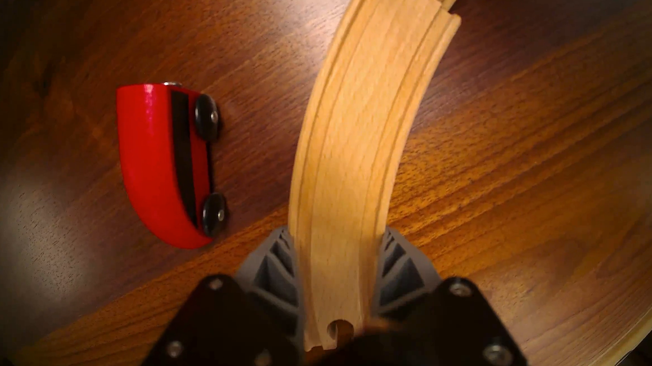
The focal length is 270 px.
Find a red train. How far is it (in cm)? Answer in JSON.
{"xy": [155, 164], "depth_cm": 8.8}
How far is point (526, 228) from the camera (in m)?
0.13
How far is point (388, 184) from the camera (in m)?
0.11
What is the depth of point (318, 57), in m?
0.12
